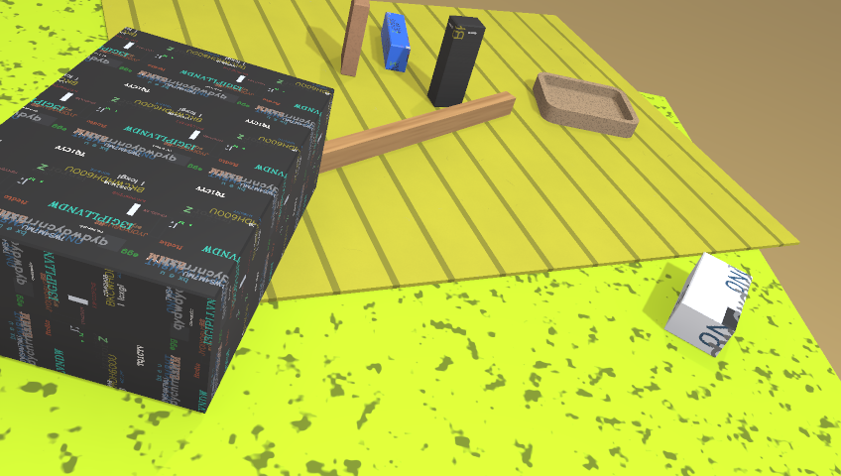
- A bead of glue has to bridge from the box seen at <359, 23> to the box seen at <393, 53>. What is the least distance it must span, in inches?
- 0.9 inches
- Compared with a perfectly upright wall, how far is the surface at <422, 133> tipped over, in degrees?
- 0°
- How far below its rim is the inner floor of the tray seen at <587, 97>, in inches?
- 0.3 inches
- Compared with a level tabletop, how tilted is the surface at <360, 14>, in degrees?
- 90°
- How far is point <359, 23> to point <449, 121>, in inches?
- 3.7 inches
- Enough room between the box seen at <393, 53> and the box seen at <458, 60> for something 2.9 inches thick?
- Nope
